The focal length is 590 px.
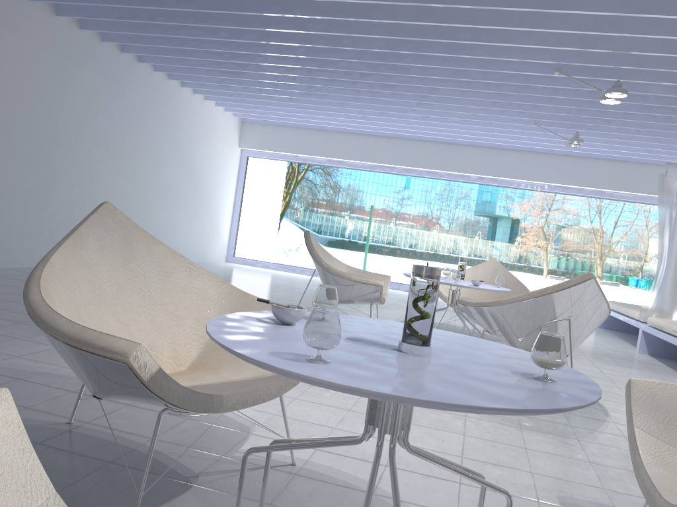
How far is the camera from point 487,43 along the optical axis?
4717 mm

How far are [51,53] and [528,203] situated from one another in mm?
8072

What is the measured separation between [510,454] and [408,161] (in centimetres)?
749

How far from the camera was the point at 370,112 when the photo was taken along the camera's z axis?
812cm

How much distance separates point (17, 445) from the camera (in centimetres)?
81

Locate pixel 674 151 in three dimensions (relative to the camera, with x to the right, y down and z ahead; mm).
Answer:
(4501, -1370, 7864)

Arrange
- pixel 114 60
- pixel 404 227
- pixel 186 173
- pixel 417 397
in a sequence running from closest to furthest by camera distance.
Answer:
pixel 417 397
pixel 114 60
pixel 186 173
pixel 404 227

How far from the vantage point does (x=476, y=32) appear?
4719 mm

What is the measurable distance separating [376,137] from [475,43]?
4.83m

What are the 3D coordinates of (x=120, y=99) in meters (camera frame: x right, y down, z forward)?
(-2.52, -1.79, 6.79)

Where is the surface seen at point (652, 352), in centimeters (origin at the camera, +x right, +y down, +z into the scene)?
(320, 101, 598)

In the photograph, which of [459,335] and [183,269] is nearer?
[459,335]

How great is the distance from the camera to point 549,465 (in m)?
2.25

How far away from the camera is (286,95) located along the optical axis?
25.2 feet

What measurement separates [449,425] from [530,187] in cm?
723

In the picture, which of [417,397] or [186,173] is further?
[186,173]

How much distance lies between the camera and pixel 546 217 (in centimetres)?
1061

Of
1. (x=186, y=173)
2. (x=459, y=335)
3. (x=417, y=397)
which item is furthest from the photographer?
(x=186, y=173)

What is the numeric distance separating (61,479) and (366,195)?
10054 mm

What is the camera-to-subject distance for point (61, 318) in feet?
4.40

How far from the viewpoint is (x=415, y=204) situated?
11.2 metres

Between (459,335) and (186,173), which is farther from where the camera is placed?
(186,173)

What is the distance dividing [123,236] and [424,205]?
31.3ft
